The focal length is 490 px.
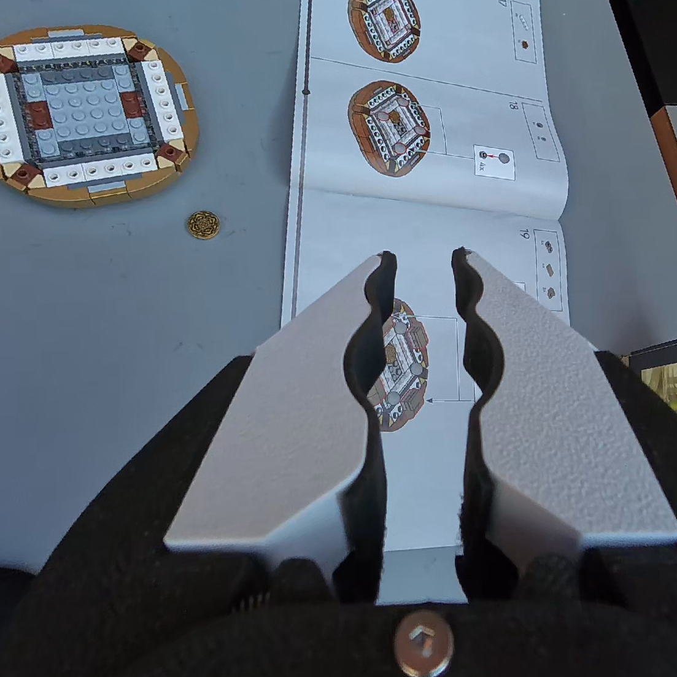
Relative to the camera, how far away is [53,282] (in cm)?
27.1

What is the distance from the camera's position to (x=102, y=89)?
0.27m

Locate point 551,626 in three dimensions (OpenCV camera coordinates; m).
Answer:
(0.023, 0.030, 0.050)

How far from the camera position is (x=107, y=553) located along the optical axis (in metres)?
0.07

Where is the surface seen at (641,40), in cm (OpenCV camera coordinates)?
(25.1, -24.7, 34.8)

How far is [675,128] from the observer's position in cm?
33.4

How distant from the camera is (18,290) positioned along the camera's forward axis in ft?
0.88

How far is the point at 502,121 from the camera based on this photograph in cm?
30.7

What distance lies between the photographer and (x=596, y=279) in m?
0.30

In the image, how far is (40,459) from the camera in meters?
0.26
